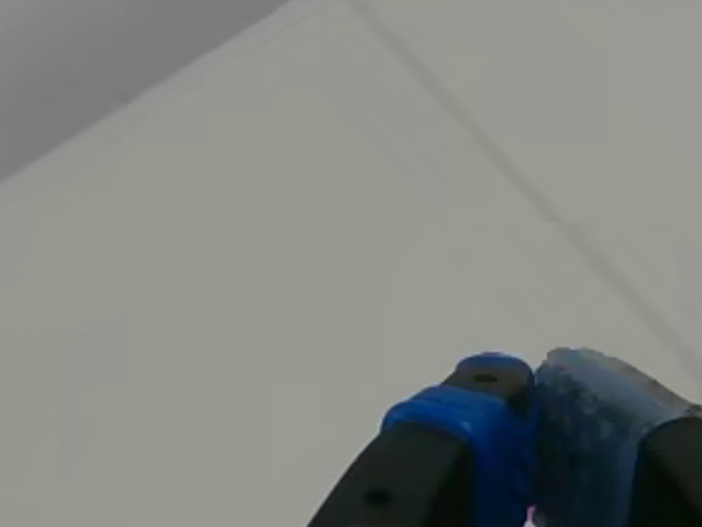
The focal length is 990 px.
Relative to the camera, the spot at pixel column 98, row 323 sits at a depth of 0.381 meters.
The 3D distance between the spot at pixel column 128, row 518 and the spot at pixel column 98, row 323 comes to 0.089 meters.
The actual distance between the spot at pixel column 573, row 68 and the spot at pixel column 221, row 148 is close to 0.146 meters.
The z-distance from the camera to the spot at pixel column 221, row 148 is 0.417 meters.
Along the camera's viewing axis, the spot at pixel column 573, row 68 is 0.371 meters out.
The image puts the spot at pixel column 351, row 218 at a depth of 0.366 meters.
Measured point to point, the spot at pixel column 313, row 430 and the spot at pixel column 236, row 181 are 0.127 meters apart.
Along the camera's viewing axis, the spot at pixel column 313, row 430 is 0.314 meters out.
